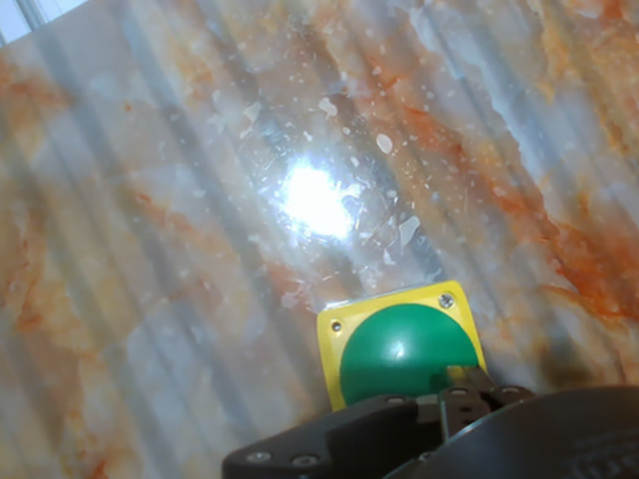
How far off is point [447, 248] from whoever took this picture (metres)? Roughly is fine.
About 0.34 metres

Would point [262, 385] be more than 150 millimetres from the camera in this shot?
Yes

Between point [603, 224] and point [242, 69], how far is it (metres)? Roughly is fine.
About 0.23 metres

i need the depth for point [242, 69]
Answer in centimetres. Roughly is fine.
About 35 centimetres

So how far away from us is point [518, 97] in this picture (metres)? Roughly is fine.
About 0.35 metres

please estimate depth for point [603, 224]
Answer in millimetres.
About 342 millimetres

